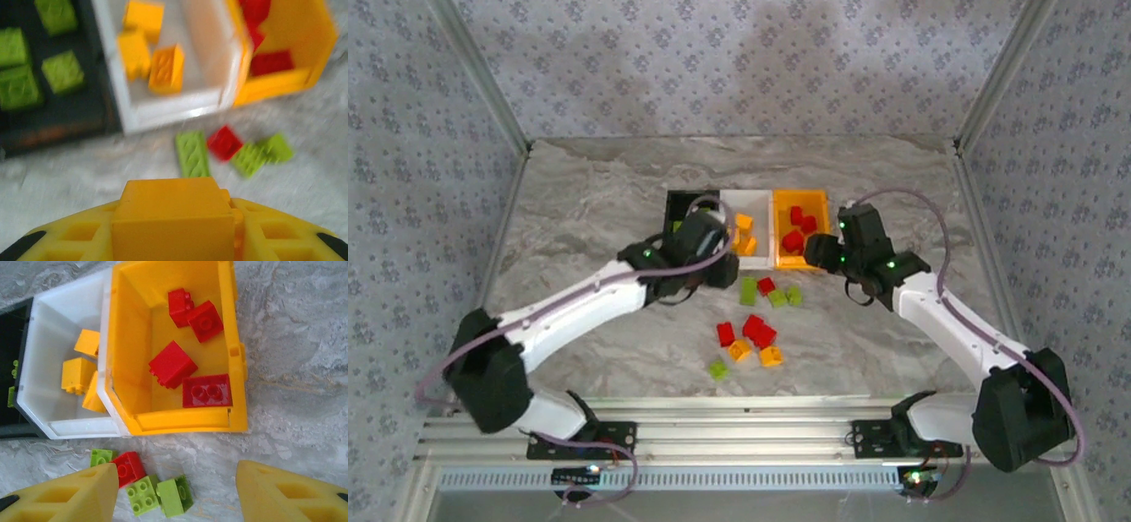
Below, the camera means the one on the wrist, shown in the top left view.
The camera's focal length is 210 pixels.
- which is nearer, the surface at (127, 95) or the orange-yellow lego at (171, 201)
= orange-yellow lego at (171, 201)
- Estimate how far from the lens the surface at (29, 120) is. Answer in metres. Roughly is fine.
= 0.22
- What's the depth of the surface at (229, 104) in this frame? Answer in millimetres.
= 236
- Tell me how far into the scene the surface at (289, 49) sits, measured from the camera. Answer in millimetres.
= 281
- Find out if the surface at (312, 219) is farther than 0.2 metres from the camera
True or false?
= true
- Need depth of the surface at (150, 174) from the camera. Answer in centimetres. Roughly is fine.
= 24
